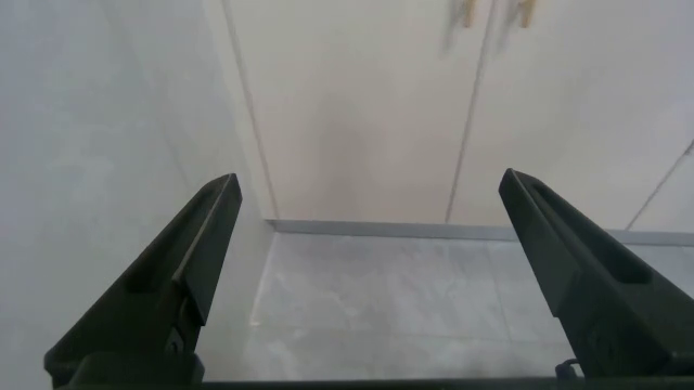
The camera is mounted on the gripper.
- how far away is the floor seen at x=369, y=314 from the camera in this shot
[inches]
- about 30.6 in
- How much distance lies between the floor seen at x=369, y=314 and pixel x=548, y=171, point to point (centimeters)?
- about 47.5 cm
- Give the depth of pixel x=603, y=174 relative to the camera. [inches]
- about 26.7 in
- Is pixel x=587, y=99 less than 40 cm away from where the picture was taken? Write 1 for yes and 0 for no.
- 0
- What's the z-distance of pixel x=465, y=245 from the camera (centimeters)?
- about 89.6 cm
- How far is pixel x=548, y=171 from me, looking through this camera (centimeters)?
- about 68.6 cm
